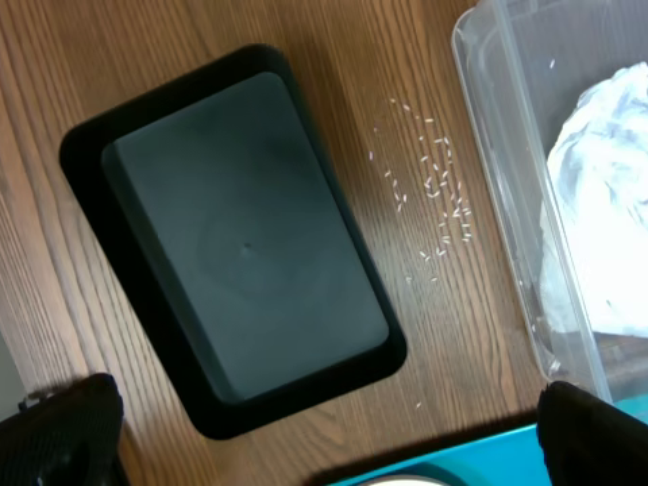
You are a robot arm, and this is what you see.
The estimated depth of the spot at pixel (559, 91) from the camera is 34.2 centimeters.
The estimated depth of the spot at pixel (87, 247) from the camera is 37.9 centimeters.
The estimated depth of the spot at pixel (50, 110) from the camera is 36.3 centimeters.
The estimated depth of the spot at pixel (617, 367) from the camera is 37.0 centimeters.
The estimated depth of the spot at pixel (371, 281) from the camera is 37.4 centimeters.
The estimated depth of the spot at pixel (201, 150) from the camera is 36.2 centimeters.
